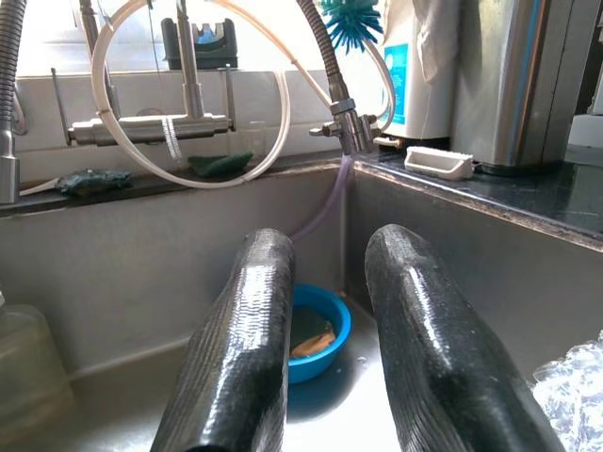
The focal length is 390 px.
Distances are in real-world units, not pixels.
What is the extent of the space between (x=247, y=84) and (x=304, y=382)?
38.1cm

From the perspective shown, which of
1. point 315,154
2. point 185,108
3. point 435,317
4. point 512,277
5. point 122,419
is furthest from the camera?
point 315,154

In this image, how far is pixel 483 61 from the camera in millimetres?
407

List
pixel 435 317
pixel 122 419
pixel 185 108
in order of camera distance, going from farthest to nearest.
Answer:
pixel 185 108
pixel 122 419
pixel 435 317

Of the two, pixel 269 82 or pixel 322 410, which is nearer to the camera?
pixel 322 410

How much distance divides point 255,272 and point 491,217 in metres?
0.311

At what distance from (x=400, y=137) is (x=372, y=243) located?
448mm

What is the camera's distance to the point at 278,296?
0.068 meters

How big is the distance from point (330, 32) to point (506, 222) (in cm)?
24.0

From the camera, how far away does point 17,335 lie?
1.180 ft

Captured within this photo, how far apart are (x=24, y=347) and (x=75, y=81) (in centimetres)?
28.0

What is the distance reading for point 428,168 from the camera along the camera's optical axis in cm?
42.0

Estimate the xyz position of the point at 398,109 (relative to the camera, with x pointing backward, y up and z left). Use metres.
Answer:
(-0.503, 0.156, -0.126)

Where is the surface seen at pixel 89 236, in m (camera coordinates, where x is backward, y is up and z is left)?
(-0.412, -0.013, 0.239)

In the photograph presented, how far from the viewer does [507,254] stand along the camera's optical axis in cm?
32.0

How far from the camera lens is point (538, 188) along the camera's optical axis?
14.17 inches

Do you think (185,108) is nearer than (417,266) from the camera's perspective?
No

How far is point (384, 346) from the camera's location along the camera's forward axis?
0.084 m

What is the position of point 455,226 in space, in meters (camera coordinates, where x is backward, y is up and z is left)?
(-0.367, -0.002, -0.149)

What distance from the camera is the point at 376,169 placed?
1.553ft

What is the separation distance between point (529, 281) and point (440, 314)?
11.54 inches

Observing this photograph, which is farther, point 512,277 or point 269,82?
point 269,82

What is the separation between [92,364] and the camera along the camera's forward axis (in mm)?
455
